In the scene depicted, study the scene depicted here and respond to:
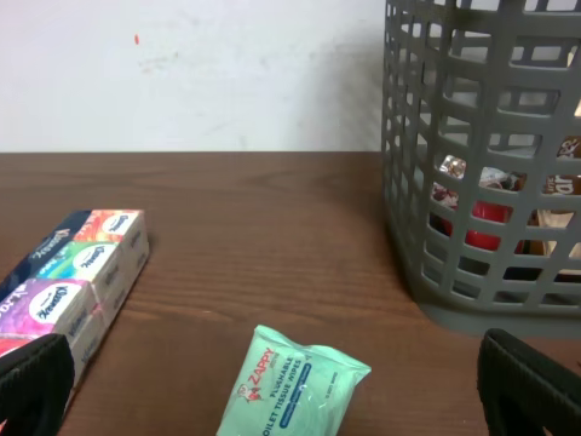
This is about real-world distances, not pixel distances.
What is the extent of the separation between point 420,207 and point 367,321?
0.104 metres

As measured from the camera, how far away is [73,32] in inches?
20.65

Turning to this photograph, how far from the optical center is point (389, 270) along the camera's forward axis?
1.250 feet

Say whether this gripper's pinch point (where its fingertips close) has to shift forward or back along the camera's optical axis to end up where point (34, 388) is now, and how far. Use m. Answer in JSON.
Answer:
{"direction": "back", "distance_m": 0.020}

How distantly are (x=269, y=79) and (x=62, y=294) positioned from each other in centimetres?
41.3

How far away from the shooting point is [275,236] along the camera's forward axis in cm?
42.7

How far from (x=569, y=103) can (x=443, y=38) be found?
69mm

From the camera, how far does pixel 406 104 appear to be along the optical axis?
0.301 m

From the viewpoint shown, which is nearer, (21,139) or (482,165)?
(482,165)

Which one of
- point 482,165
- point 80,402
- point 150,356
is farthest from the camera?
point 150,356

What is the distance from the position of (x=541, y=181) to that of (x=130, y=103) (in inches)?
21.39

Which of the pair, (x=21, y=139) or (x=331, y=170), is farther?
(x=21, y=139)

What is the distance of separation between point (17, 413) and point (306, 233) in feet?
1.205

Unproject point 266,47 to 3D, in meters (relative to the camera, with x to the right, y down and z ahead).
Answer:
(-0.033, -0.234, 0.540)

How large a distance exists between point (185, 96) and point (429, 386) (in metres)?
0.489

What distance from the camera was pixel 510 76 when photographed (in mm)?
195

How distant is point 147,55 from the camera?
54.2cm

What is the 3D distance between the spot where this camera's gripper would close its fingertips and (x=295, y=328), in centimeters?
23.0

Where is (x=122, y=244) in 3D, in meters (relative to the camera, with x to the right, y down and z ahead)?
(-0.145, 0.023, 0.329)

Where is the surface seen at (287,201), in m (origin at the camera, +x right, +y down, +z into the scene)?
(-0.005, -0.020, 0.491)

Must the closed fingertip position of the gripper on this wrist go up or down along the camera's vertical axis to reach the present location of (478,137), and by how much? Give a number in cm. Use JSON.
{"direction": "up", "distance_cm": 7.7}

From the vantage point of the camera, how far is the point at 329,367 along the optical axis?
0.842ft

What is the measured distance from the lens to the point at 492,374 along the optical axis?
70 mm

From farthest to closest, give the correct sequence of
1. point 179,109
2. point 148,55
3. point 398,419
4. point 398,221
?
point 179,109 > point 148,55 > point 398,221 > point 398,419

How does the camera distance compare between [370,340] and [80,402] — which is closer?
[80,402]

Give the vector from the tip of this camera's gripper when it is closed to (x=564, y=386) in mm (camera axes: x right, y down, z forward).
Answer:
(53, -6, -28)

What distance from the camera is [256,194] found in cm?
50.5
